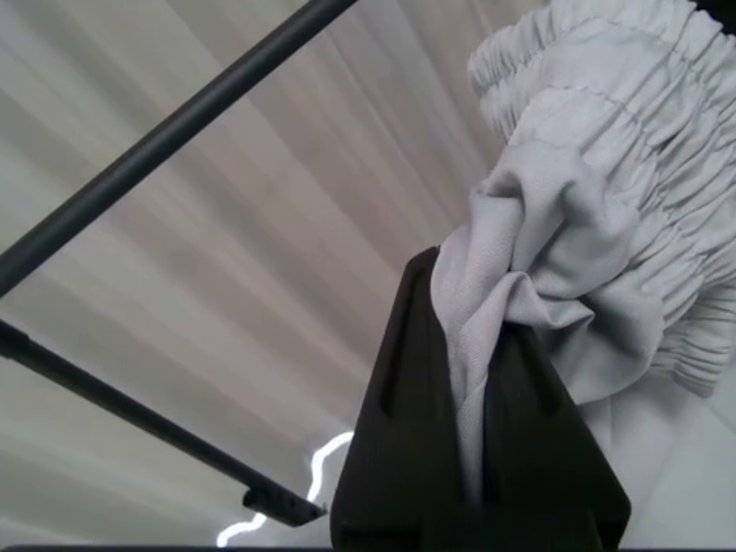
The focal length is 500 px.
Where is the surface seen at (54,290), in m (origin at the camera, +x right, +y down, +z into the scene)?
(-0.603, 0.028, 1.001)

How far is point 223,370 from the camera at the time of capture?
1242 millimetres

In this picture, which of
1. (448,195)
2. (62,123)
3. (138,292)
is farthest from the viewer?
(448,195)

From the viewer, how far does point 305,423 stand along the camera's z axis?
1.44 m

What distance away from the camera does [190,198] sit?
1.05 metres

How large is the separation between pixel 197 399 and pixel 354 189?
64.0cm

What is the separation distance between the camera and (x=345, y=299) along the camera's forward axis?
52.18 inches

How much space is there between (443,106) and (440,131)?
60 mm

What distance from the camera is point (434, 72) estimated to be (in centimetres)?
120.1

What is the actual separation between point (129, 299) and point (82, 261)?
0.12m

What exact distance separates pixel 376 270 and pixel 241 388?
460 mm

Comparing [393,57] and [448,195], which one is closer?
[393,57]

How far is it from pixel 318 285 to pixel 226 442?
1.565ft

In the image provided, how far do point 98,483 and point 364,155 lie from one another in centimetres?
98.6

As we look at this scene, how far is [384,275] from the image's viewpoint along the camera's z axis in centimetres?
135.3

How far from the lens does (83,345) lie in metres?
1.07

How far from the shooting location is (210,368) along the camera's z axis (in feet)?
4.02

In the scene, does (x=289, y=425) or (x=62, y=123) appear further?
(x=289, y=425)

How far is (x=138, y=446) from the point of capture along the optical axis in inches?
47.33

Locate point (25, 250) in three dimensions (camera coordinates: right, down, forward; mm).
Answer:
(-322, -24, 490)

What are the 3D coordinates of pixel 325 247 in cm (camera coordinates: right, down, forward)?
(-10.1, -7.0, 123.9)

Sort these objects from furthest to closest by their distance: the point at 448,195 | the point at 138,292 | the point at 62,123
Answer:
the point at 448,195, the point at 138,292, the point at 62,123

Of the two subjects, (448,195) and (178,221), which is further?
(448,195)
